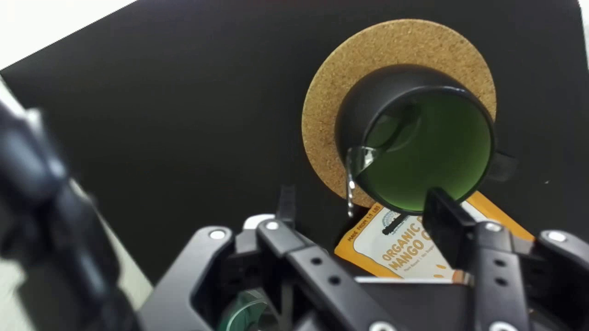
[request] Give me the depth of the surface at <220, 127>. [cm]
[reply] 33.4 centimetres from the camera.
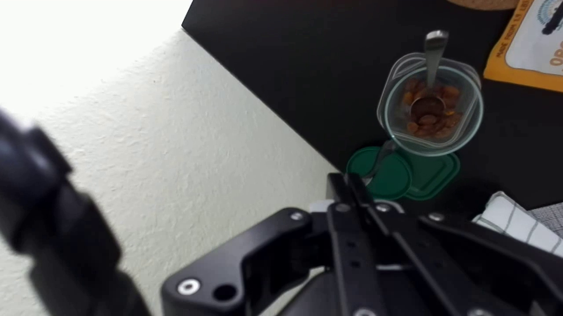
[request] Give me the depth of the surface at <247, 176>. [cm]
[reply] 36.0 centimetres from the camera.
